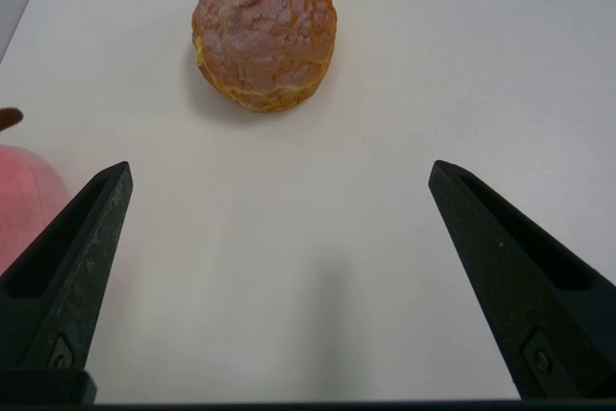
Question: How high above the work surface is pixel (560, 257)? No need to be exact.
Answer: 0.11 m.

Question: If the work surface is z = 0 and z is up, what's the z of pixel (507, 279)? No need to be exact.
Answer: 0.11 m.

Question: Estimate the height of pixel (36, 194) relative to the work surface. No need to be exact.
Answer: 0.06 m.

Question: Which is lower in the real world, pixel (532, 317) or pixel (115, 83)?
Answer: Pixel (115, 83).

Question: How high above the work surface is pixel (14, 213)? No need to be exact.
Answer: 0.06 m.

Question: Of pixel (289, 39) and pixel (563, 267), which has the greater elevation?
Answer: Pixel (563, 267).

